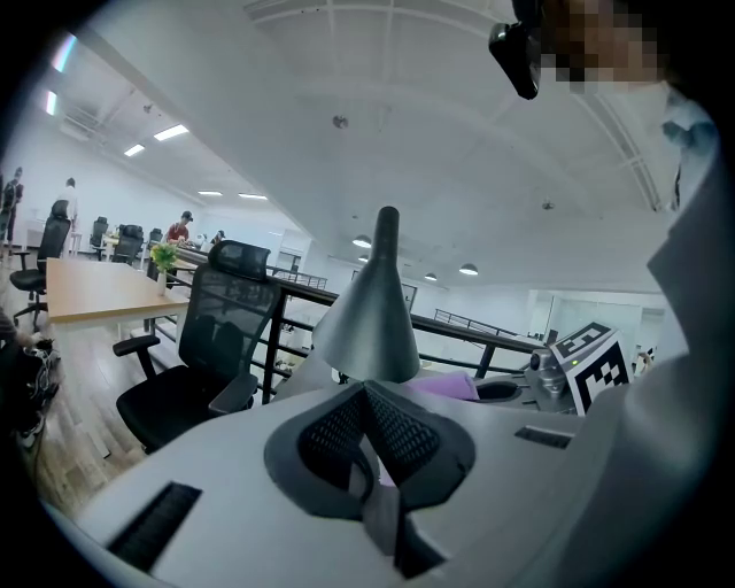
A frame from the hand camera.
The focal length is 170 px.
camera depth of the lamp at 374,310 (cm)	19
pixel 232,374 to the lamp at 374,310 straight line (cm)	88
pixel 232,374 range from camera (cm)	66
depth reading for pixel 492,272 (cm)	545
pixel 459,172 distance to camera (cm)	236
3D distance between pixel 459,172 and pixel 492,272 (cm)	448
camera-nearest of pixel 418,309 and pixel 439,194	pixel 439,194
